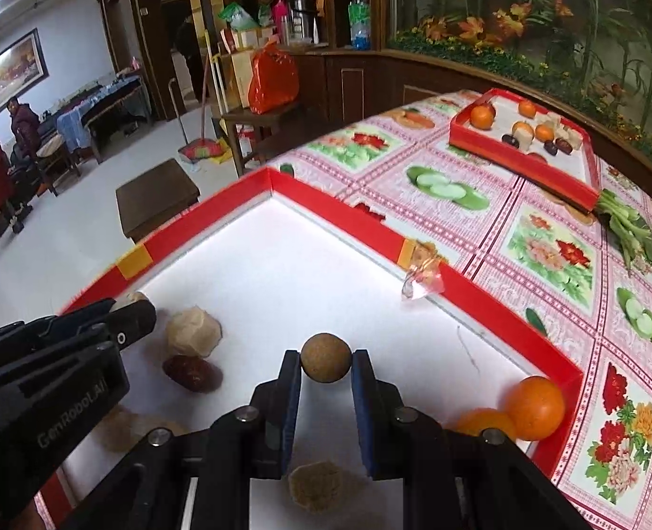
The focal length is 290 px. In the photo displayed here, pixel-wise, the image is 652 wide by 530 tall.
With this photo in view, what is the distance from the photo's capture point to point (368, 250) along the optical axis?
0.176 m

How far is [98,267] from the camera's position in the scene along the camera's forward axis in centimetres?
123.3

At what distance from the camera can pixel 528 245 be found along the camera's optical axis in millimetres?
190

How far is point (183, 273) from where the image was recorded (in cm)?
17.4

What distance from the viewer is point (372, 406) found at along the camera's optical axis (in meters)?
0.076

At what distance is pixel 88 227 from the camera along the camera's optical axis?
4.893 feet

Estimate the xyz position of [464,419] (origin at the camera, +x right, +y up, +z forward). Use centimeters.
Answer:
(5.8, -6.3, 9.9)

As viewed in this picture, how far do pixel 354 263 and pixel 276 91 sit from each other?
119.9 centimetres

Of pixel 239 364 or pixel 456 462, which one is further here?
pixel 239 364

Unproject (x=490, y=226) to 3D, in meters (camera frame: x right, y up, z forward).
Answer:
(0.130, 0.032, 0.204)

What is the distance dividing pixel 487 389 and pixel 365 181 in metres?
0.186

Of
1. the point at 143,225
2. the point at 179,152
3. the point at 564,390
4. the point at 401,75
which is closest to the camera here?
the point at 564,390

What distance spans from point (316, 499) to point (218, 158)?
199.5 cm

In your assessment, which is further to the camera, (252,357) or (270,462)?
(252,357)

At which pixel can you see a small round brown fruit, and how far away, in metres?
(325,357), 0.105 metres

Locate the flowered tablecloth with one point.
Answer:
(550, 253)

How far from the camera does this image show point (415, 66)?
3.056 feet

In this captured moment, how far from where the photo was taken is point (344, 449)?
10.7cm

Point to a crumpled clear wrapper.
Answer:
(421, 277)

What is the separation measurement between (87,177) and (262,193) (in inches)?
120.89
